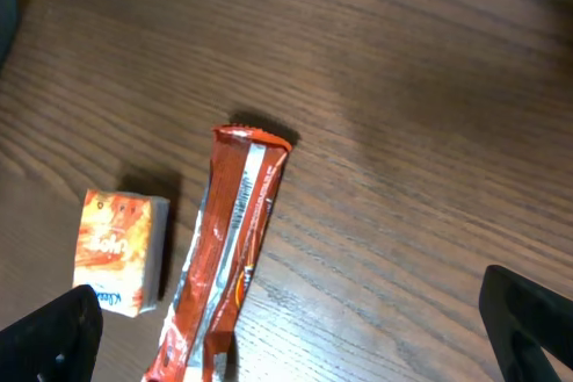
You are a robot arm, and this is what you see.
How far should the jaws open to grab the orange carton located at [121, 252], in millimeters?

55 mm

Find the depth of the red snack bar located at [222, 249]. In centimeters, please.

21.8 cm

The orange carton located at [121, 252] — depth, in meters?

0.231 m

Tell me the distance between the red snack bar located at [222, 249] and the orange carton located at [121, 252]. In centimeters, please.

6.5 cm

